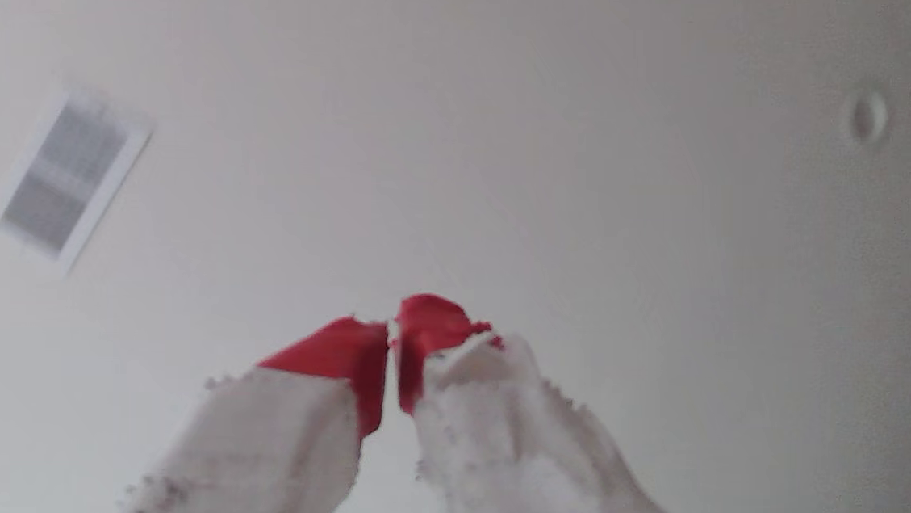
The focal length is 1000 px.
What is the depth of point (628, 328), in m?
1.050
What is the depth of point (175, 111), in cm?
101.4
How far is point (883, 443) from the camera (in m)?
1.086
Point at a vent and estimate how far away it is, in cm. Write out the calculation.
Pixel: (87, 141)
Opposite edges: (27, 243), (110, 104)
Size in pixels = sqrt((110 - 27)^2 + (243 - 104)^2) = 162 px
True size ≈ 17.1 cm
Depth = focal length * true size / size in pixels = 1000 * 17.1 / 162 = 105.6 cm
